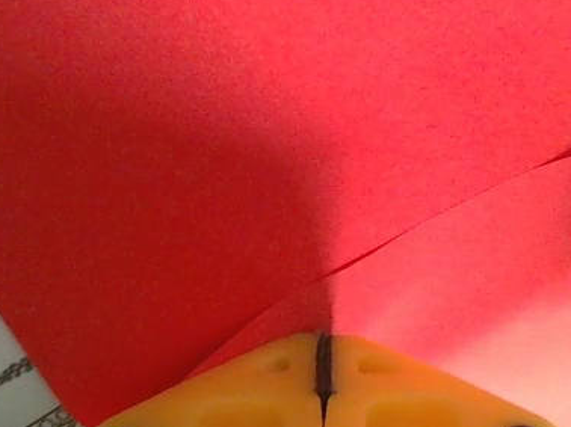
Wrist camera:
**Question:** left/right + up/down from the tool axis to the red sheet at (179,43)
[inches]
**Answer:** 0.6 inches to the left, 2.2 inches up

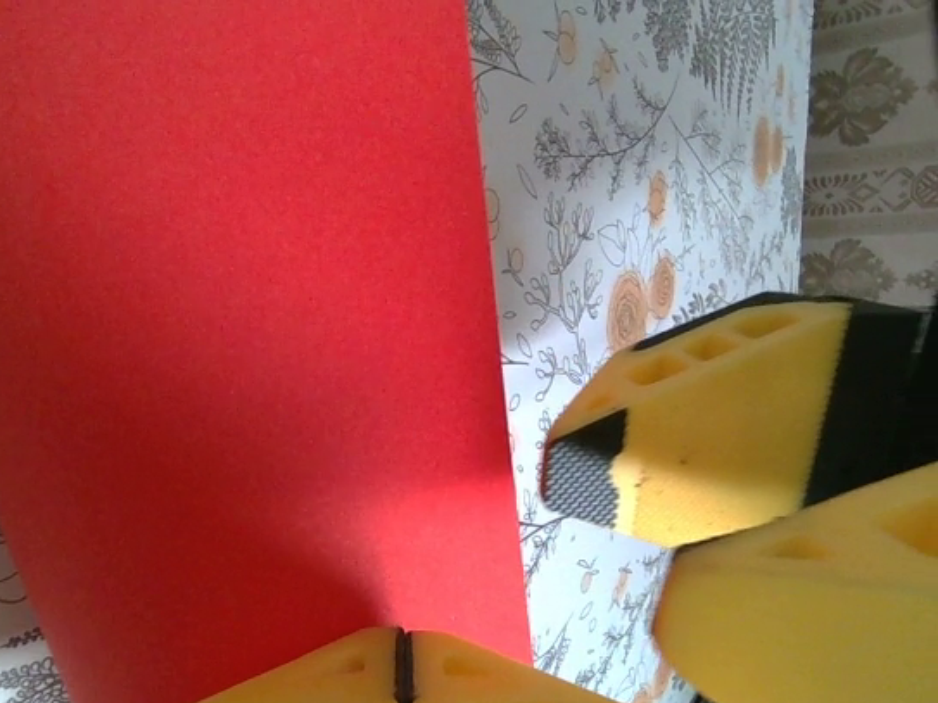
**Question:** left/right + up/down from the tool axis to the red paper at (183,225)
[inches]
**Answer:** 1.2 inches to the left, 2.2 inches up

